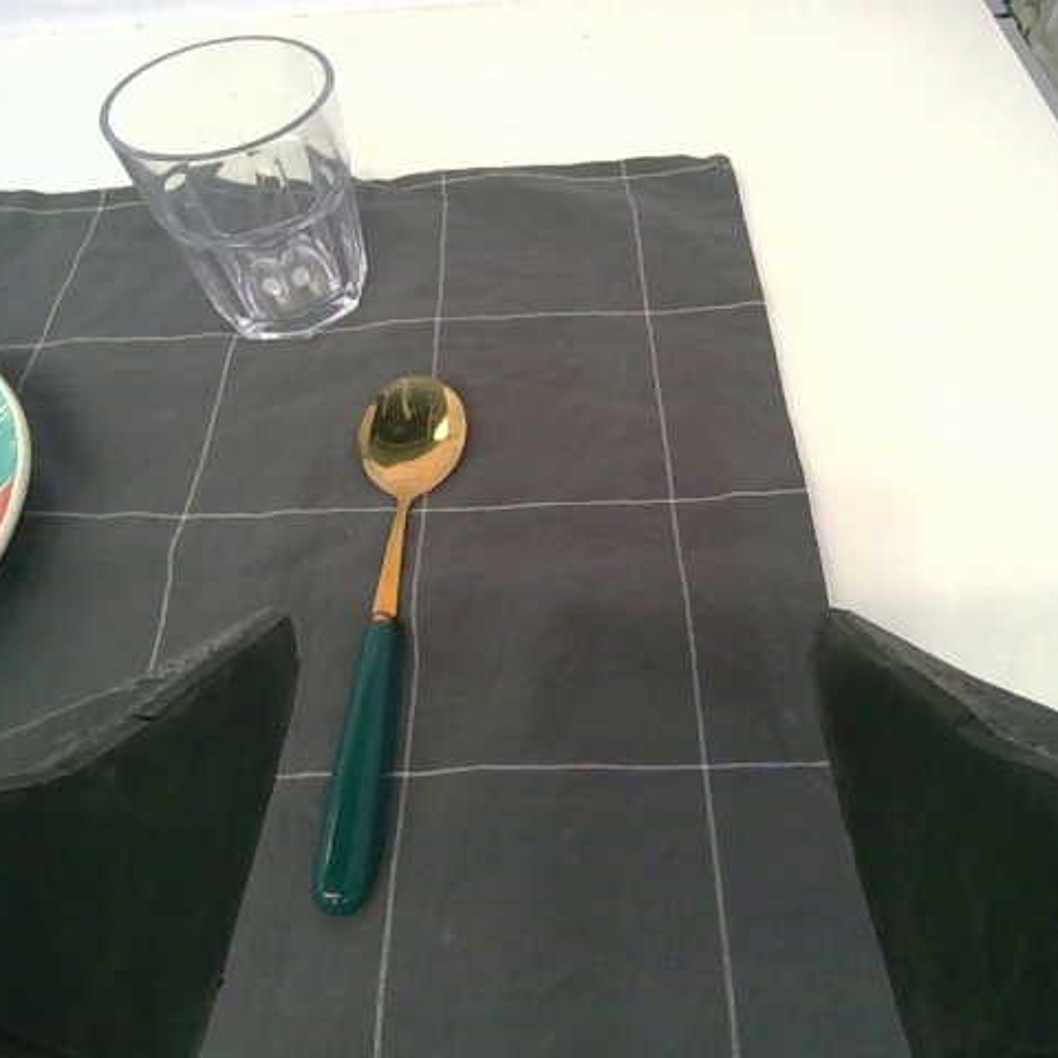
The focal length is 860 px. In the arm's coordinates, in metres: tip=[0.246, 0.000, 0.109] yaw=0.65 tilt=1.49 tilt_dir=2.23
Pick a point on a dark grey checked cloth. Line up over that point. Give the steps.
Dark grey checked cloth: pixel (622, 876)
Spot straight below the gripper: (585, 807)
Offset right in the image ~ 0.010 m
Offset up in the image ~ -0.019 m
Image right, in the arm's axes = (cos(yaw), sin(yaw)) = (cos(0.65), sin(0.65)) = (0.796, 0.605)
Image up, in the arm's axes = (-sin(yaw), cos(yaw)) = (-0.605, 0.796)
Move = offset right * image right + offset up * image up = 0.010 * (0.796, 0.605) + (-0.019) * (-0.605, 0.796) = (0.019, -0.009) m
Goal = tip + move = (0.246, 0.000) + (0.019, -0.009) = (0.265, -0.009) m
Length of the move = sqrt(0.019**2 + (-0.009)**2) = 0.021 m
Lined up before the move (within 0.02 m)? 0.021 >= 0.02, so no
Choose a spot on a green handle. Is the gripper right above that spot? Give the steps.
Green handle: pixel (351, 825)
Spot straight below the gripper: (585, 807)
Offset right in the image ~ -0.063 m
Offset up in the image ~ -0.006 m
Image right, in the arm's axes = (cos(yaw), sin(yaw)) = (cos(0.65), sin(0.65)) = (0.796, 0.605)
Image up, in the arm's axes = (-sin(yaw), cos(yaw)) = (-0.605, 0.796)
Move = offset right * image right + offset up * image up = -0.063 * (0.796, 0.605) + (-0.006) * (-0.605, 0.796) = (-0.047, -0.043) m
Goal = tip + move = (0.246, 0.000) + (-0.047, -0.043) = (0.199, -0.043) m
Length of the move = sqrt((-0.047)**2 + (-0.043)**2) = 0.064 m
Lined up (within 0.02 m)? 0.064 >= 0.02, so no
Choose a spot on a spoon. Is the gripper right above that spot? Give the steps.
Spoon: pixel (415, 419)
Spot straight below the gripper: (585, 807)
Offset right in the image ~ -0.056 m
Offset up in the image ~ 0.132 m
Image right, in the arm's axes = (cos(yaw), sin(yaw)) = (cos(0.65), sin(0.65)) = (0.796, 0.605)
Image up, in the arm's axes = (-sin(yaw), cos(yaw)) = (-0.605, 0.796)
Move = offset right * image right + offset up * image up = -0.056 * (0.796, 0.605) + 0.132 * (-0.605, 0.796) = (-0.124, 0.071) m
Goal = tip + move = (0.246, 0.000) + (-0.124, 0.071) = (0.122, 0.071) m
Length of the move = sqrt((-0.124)**2 + 0.071**2) = 0.143 m
Lined up (within 0.02 m)? 0.143 >= 0.02, so no
